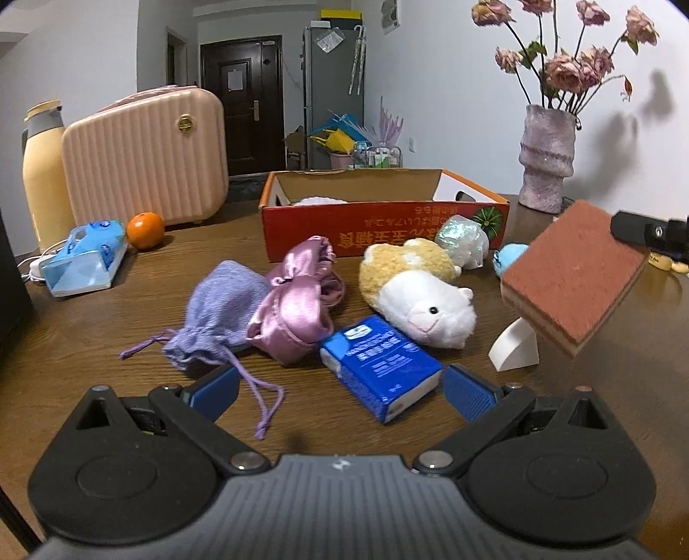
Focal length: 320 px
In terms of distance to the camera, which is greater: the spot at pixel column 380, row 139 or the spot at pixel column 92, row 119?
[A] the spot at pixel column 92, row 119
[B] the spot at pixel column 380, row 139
B

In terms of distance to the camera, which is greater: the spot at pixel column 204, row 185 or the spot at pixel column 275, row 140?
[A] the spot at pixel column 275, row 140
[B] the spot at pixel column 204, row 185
A

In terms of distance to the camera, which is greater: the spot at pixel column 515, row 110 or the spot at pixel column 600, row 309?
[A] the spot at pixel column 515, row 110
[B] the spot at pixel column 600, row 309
A

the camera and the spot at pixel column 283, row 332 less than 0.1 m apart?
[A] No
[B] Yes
A

